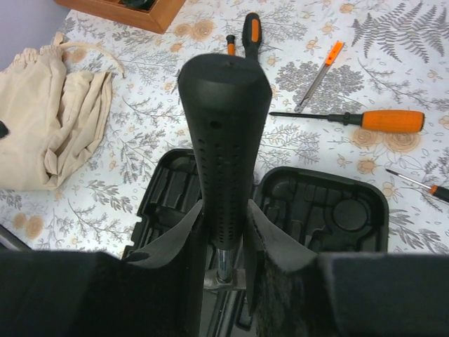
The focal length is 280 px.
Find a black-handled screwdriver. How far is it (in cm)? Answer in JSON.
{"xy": [251, 36], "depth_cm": 41.2}
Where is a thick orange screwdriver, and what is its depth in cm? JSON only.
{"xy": [387, 121], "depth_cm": 32.1}
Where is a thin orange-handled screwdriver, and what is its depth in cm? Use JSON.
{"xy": [436, 189], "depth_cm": 29.5}
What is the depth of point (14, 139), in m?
0.507
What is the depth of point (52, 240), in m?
0.446
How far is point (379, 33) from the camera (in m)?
0.382
